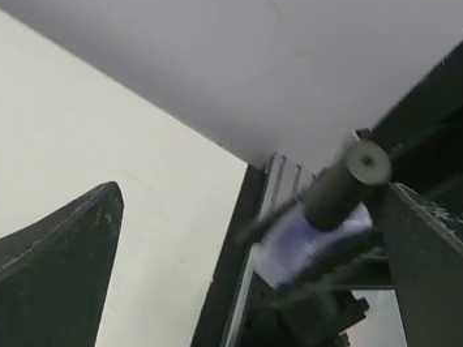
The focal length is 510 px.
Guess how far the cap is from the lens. 14.6 cm
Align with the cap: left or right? Right
